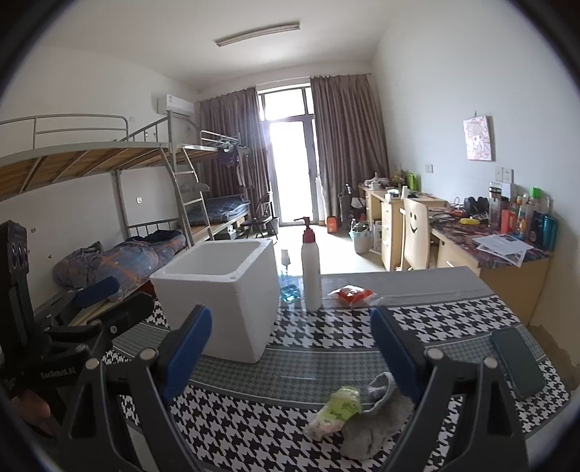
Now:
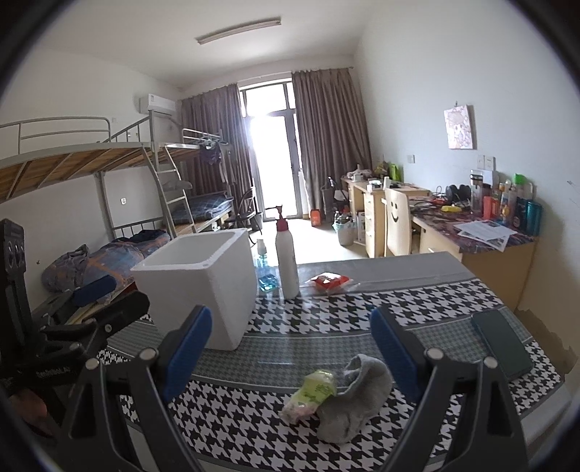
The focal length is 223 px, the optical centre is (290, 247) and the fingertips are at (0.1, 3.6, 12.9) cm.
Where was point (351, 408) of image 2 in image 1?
[374, 425]
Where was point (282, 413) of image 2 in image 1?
[307, 430]
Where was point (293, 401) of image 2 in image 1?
[319, 418]
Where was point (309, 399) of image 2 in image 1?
[335, 416]
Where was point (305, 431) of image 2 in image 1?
[327, 447]
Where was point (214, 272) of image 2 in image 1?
[241, 285]
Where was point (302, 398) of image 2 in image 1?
[328, 416]
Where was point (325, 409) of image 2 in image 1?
[349, 425]
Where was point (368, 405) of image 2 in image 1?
[390, 421]
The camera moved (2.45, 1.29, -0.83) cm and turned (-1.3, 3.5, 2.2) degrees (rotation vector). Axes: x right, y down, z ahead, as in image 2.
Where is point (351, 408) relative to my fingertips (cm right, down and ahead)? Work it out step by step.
Match in image 1: (374, 425)
Lens distortion: too large to triangulate
Depth by eye ≈ 20.9 cm
Right of the camera ≈ 7.3 cm
Down from the camera ≈ 19.3 cm
Offset = (right, down, depth) − fingertips = (7.3, 19.3, 20.9) − (0.1, 3.6, 12.9) = (7.2, 15.7, 8.0) cm
Between the fingers? no
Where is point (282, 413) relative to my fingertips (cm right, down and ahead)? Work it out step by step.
Match in image 1: (307, 430)
Lens distortion: too large to triangulate
Depth by eye ≈ 19.9 cm
Right of the camera ≈ -0.9 cm
Down from the camera ≈ 18.5 cm
Offset = (right, down, depth) − fingertips = (-0.9, 18.5, 19.9) − (0.1, 3.6, 12.9) = (-1.0, 14.9, 7.0) cm
Between the fingers? no
